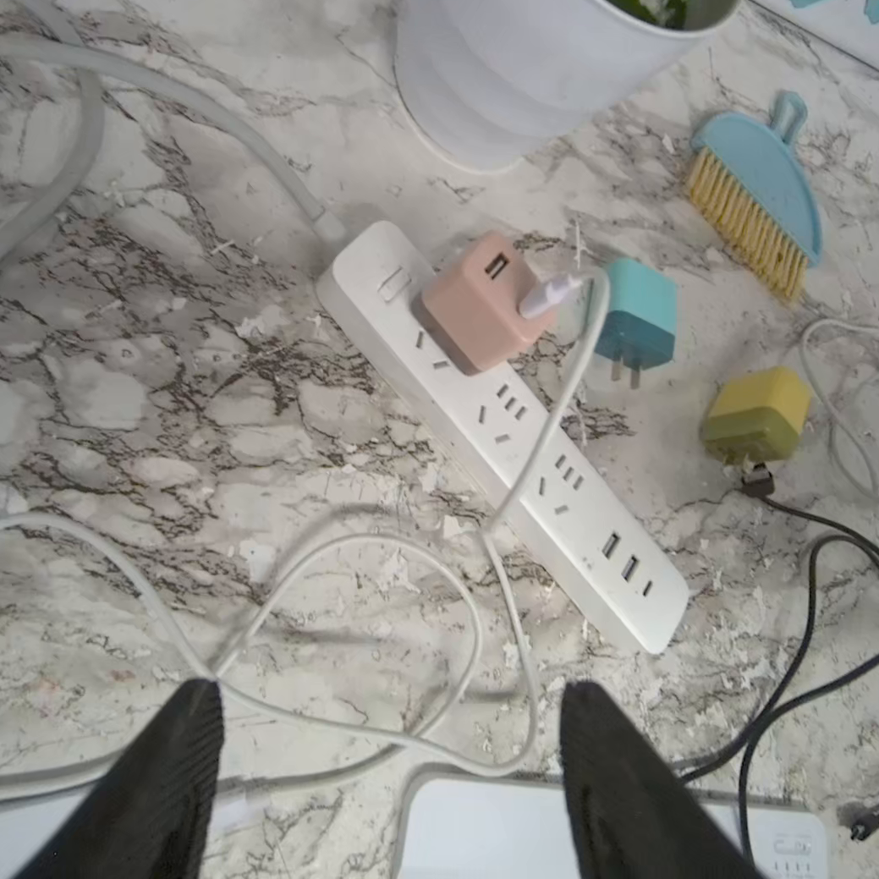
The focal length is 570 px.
Operator: Which vertical image direction should the gripper follow to line up with the pink charger at pixel (483,303)?
Robot: up
Operator: Which horizontal direction in the frame should the gripper slide to get away from the pink charger at pixel (483,303)?
Robot: left
Operator: For reaching the pink charger at pixel (483,303), does the power strip at pixel (505,436) go up or down in the picture?
Robot: up
Operator: Horizontally, is the power strip at pixel (505,436) to the left or right of the gripper in the frame?
Robot: right
